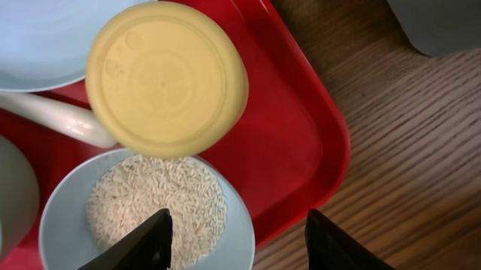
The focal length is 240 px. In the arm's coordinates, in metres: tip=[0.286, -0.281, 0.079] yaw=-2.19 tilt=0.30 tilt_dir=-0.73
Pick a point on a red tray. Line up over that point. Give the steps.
Red tray: at (279, 156)
Where the gripper would land: (235, 162)
Error right in the image ≈ 0.032 m
Error up in the image ≈ 0.005 m
Image right, in the arm's axes = (cos(yaw), sin(yaw)) = (cos(-2.19), sin(-2.19)) = (-0.580, -0.814)
Image up, in the arm's axes = (-sin(yaw), cos(yaw)) = (0.814, -0.580)
Move = error right · image right + error up · image up = 0.032 · (-0.580, -0.814) + 0.005 · (0.814, -0.580) = (-0.014, -0.029) m
New position = tip + move = (0.286, -0.281) + (-0.014, -0.029) = (0.272, -0.310) m
Length of the move = √((-0.014)² + (-0.029)²) = 0.032 m
Lined up before the move (within 0.02 m)? 0.032 ≥ 0.02, so no
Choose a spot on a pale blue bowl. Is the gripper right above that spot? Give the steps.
Pale blue bowl: at (69, 250)
Where the gripper would land: (235, 162)
Error right in the image ≈ -0.100 m
Error up in the image ≈ -0.044 m
Image right, in the arm's axes = (cos(yaw), sin(yaw)) = (cos(-2.19), sin(-2.19)) = (-0.580, -0.814)
Image up, in the arm's axes = (-sin(yaw), cos(yaw)) = (0.814, -0.580)
Move = error right · image right + error up · image up = -0.100 · (-0.580, -0.814) + (-0.044) · (0.814, -0.580) = (0.022, 0.107) m
New position = tip + move = (0.286, -0.281) + (0.022, 0.107) = (0.308, -0.174) m
Length of the move = √(0.022² + 0.107²) = 0.109 m
Lined up (within 0.02 m)? 0.109 ≥ 0.02, so no
